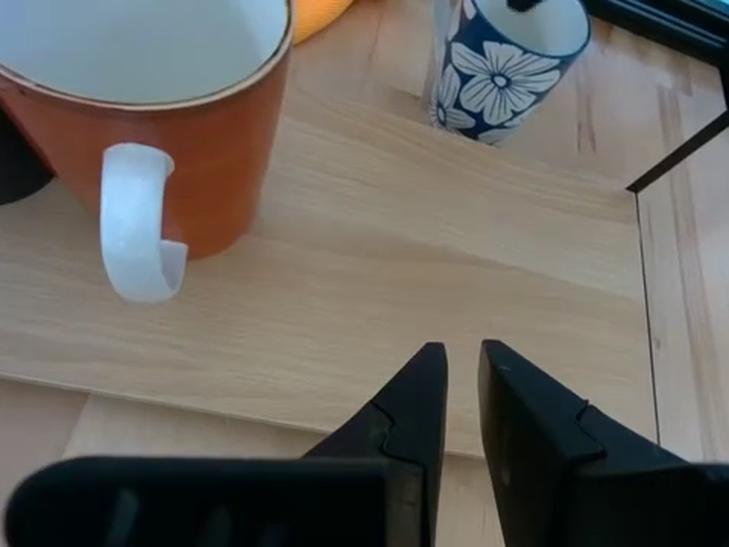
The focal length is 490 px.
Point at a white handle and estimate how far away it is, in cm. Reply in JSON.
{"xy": [146, 257], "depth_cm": 13.9}
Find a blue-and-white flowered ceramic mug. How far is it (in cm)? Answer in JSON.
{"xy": [511, 50], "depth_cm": 29.0}
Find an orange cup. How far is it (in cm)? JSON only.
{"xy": [135, 84], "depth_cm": 13.7}
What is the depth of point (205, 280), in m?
0.24
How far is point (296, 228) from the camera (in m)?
0.26
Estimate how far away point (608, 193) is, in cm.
34.7
